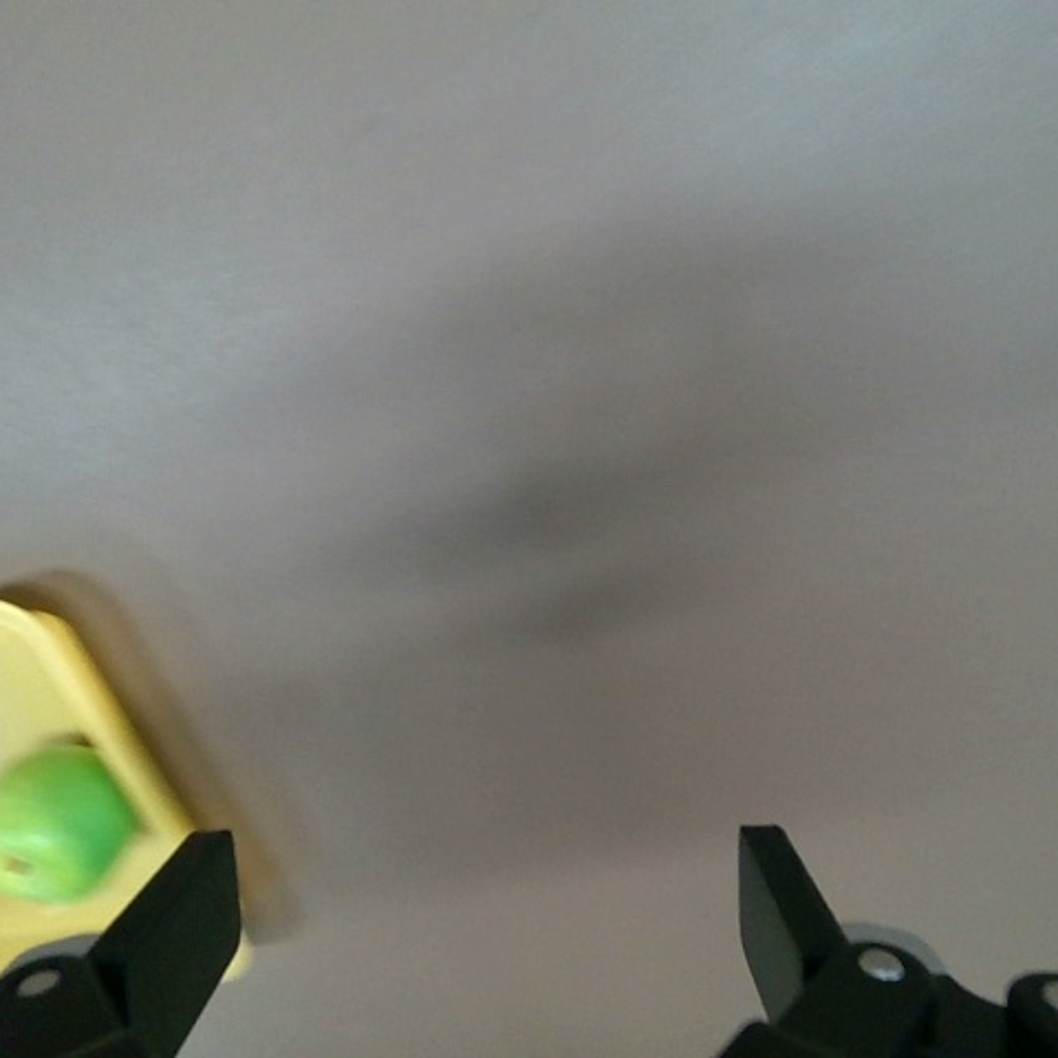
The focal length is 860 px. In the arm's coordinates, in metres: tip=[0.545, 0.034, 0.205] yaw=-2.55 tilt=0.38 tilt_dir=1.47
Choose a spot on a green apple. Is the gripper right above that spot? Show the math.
Green apple: pixel (51, 825)
Spot straight below the gripper: (639, 483)
Gap right in the image ~ -0.283 m
Gap up in the image ~ -0.182 m
Image right, in the arm's axes = (cos(yaw), sin(yaw)) = (cos(-2.55), sin(-2.55)) = (-0.830, -0.558)
Image up, in the arm's axes = (-sin(yaw), cos(yaw)) = (0.558, -0.830)
Move = gap right * image right + gap up * image up = -0.283 * (-0.830, -0.558) + (-0.182) * (0.558, -0.830) = (0.133, 0.309) m
New position = tip + move = (0.545, 0.034) + (0.133, 0.309) = (0.678, 0.343) m
Length of the move = sqrt(0.133**2 + 0.309**2) = 0.336 m
Lined up (within 0.02 m)? 0.336 >= 0.02, so no
